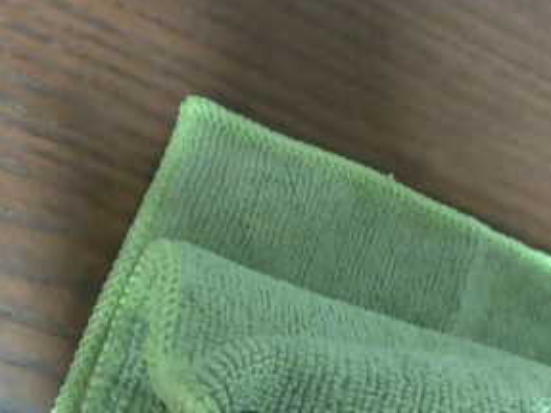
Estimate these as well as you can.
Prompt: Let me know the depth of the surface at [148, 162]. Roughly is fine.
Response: 6 in

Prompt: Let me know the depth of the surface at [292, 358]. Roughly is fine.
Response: 5 in

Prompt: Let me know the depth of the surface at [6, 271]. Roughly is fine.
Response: 6 in

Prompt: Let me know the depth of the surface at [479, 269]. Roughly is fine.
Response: 7 in

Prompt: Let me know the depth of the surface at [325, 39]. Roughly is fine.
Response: 7 in

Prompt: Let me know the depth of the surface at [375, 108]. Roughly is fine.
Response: 7 in

